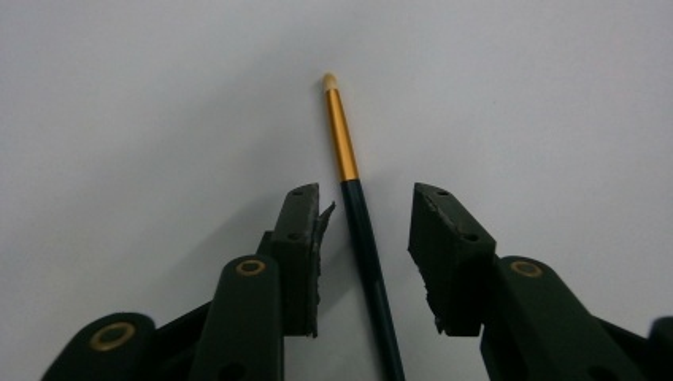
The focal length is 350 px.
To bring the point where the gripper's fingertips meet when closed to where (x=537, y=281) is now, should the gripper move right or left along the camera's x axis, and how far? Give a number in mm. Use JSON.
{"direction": "right", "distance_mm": 29}

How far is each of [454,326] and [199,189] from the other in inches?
4.05

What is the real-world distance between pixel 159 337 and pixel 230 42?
12.3cm

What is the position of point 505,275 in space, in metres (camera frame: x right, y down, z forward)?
(0.033, 0.017, 0.067)

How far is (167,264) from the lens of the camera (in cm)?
12.9

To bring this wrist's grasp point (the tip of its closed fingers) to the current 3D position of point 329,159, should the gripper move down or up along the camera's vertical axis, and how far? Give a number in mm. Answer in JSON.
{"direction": "up", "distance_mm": 20}

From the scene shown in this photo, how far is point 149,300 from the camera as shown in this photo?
0.126 meters

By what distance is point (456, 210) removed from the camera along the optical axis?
0.276 ft

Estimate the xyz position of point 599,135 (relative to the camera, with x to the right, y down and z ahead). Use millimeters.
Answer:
(108, -23, 141)

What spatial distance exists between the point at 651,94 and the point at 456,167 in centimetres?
9.1

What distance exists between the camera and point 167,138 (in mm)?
137

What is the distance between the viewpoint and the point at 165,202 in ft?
0.436

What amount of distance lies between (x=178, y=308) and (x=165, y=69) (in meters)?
0.096

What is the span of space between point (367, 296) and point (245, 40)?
0.115 m

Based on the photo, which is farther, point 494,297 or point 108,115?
point 108,115

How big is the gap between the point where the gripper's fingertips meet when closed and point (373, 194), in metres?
0.023

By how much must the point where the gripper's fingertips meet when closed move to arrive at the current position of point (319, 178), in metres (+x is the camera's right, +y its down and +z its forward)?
(-0.016, -0.012, 0.022)

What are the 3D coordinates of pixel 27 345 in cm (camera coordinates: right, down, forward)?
(-11.1, 5.5, 12.3)

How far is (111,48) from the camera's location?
14.3 centimetres

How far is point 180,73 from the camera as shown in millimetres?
142

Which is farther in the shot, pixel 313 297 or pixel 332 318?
pixel 332 318

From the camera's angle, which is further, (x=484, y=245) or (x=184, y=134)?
(x=184, y=134)

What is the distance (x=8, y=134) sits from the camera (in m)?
0.136

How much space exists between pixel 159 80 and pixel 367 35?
0.291 ft

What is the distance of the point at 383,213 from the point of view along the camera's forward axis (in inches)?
5.27
